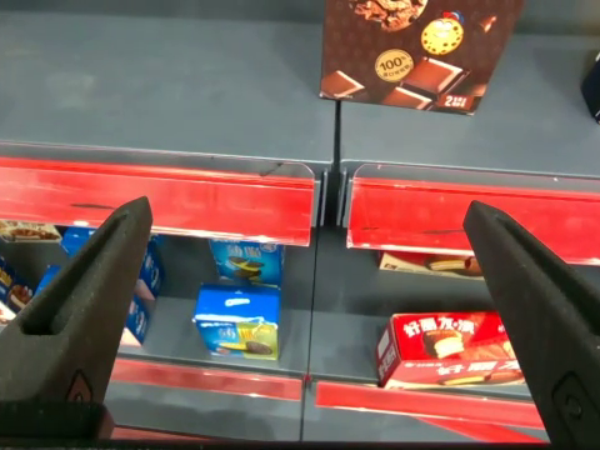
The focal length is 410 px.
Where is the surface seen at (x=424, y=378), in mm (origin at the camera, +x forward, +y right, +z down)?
(505, 151, 187)

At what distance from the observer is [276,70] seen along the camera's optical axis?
27.0 cm

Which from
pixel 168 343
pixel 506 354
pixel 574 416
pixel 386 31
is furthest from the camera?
pixel 168 343

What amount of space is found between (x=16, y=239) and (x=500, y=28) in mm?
719

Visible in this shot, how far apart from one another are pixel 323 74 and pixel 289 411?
57.2 cm

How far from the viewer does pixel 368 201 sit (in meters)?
0.22

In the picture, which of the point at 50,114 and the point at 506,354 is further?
the point at 506,354

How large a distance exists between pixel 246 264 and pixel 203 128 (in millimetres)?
351

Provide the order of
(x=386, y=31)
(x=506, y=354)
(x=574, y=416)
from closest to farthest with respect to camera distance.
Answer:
(x=574, y=416) < (x=386, y=31) < (x=506, y=354)

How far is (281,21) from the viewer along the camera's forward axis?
12.07 inches

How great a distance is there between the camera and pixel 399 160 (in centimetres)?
21.9

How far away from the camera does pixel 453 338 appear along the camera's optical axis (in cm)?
47.5

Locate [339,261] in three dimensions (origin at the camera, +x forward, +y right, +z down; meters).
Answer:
(0.641, 0.060, 0.057)

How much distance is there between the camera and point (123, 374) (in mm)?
563

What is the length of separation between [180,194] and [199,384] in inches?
16.62

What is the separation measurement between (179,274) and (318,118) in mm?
449

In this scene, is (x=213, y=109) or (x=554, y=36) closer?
(x=213, y=109)

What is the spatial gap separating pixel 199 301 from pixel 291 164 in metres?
0.31

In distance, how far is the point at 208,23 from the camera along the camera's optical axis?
30.4cm

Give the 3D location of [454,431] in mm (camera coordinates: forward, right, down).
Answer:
(608, 226, 305)

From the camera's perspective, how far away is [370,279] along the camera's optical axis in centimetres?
62.7

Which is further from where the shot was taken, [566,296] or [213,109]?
[213,109]

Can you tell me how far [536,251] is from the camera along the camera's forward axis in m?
0.10
